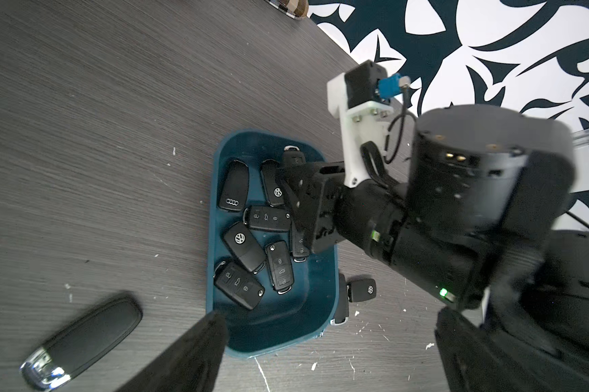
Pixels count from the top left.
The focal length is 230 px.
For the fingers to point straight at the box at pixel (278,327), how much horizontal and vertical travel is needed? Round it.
left 6 cm, down 19 cm
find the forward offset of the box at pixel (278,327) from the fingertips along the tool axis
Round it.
about 13 cm
